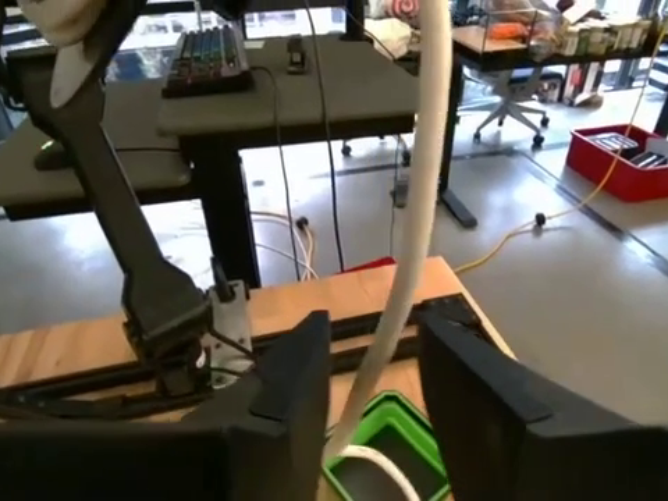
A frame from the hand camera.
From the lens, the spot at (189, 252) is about two hundred eleven centimetres away.
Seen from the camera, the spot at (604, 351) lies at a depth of one hundred fifty-eight centimetres.
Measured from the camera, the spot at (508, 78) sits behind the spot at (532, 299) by one hundred six centimetres.
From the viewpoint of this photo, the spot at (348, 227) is two hundred twenty-four centimetres away.
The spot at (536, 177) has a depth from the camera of two hundred sixty-two centimetres.
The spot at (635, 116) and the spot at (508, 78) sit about ninety-nine centimetres from each other.
